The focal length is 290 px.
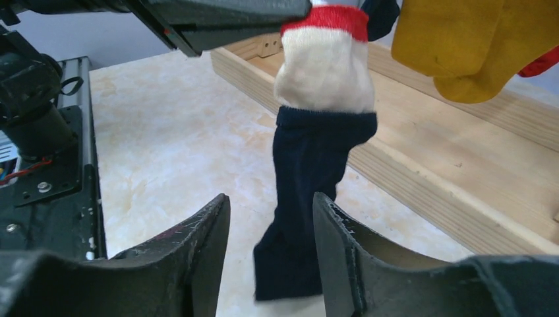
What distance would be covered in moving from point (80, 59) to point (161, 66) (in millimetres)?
189

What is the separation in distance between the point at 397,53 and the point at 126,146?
1.224ft

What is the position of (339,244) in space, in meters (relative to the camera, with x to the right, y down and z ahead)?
(0.019, 0.026, 0.088)

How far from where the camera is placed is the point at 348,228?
97 millimetres

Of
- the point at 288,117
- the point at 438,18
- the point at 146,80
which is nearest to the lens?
the point at 288,117

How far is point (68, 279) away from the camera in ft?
0.122

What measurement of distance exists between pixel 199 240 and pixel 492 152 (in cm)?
42.3

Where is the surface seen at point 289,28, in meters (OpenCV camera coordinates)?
(0.005, -0.068, 0.146)

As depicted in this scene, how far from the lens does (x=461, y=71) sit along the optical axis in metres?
0.267

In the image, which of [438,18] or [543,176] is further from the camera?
[543,176]

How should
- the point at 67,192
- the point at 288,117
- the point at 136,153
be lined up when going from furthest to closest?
the point at 136,153 → the point at 67,192 → the point at 288,117

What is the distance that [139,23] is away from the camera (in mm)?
615

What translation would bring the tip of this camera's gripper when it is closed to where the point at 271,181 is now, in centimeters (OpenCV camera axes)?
(-0.7, 0.6, 20.8)

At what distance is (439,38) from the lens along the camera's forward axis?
10.20 inches

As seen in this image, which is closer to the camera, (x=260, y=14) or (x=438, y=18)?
(x=260, y=14)

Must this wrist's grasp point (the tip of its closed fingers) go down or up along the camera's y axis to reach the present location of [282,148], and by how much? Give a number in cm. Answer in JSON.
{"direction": "up", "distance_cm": 2.7}

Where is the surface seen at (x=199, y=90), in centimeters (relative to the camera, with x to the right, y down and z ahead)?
(-14.3, -12.4, 50.8)

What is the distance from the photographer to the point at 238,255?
289mm

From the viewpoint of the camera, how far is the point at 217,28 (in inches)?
6.36

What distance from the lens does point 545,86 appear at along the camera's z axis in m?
0.490

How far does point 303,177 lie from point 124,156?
0.330 m

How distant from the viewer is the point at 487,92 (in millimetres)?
281

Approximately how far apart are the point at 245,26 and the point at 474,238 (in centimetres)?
28.5

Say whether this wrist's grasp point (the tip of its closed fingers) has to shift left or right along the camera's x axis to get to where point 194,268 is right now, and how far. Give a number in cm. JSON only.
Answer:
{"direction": "left", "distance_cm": 2.0}

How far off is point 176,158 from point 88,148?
0.444 feet

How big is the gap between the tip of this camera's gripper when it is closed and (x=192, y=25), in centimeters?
10.9

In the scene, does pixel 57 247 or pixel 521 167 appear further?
pixel 521 167
